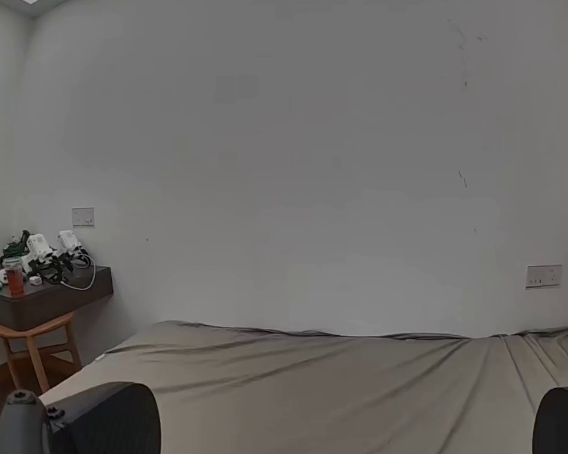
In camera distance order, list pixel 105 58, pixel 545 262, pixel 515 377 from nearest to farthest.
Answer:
pixel 515 377
pixel 545 262
pixel 105 58

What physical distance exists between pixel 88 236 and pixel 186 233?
0.625 m

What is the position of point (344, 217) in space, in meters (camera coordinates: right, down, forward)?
(0.230, -0.038, 1.275)

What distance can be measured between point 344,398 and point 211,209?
35.93 inches

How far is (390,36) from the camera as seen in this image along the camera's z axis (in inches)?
45.70

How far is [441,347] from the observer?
3.658 ft

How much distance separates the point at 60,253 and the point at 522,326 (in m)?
2.158

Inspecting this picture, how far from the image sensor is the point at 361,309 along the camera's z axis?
4.241 feet

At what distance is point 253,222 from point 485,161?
37.95 inches

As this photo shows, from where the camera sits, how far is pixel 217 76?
1350 mm

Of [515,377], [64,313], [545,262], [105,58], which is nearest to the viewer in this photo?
[515,377]

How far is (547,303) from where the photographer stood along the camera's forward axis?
109.0cm

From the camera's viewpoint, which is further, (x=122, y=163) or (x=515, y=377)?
(x=122, y=163)

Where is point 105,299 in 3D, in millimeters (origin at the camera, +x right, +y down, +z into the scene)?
(-959, 369, 1612)

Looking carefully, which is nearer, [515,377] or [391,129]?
[515,377]

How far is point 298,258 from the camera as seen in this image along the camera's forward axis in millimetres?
1335

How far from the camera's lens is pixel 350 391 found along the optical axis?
2.957ft

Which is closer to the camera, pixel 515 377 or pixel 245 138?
pixel 515 377

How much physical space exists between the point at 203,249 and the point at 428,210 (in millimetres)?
944

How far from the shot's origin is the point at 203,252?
1435 mm

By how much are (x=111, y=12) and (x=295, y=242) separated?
1.619 m

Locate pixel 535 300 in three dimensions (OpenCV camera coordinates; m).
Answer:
(1.041, 0.320, 1.104)

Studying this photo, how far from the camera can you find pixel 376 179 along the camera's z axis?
1.231 meters
